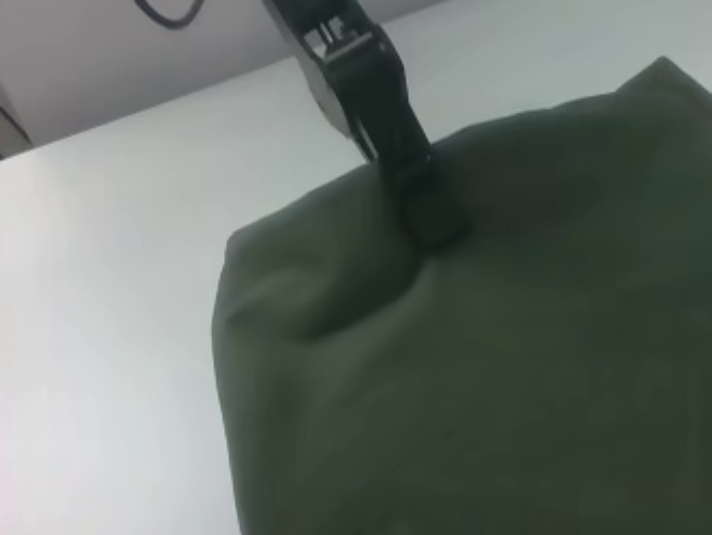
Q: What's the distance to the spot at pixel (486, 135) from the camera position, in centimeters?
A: about 55 centimeters
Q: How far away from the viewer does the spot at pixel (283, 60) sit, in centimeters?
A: about 76 centimeters
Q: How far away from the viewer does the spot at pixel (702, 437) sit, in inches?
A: about 14 inches
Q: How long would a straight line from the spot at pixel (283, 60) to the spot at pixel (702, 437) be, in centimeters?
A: about 45 centimeters
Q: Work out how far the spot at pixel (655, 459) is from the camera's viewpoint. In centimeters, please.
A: about 36 centimeters
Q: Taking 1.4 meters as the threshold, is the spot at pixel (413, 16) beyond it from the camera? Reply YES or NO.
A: NO
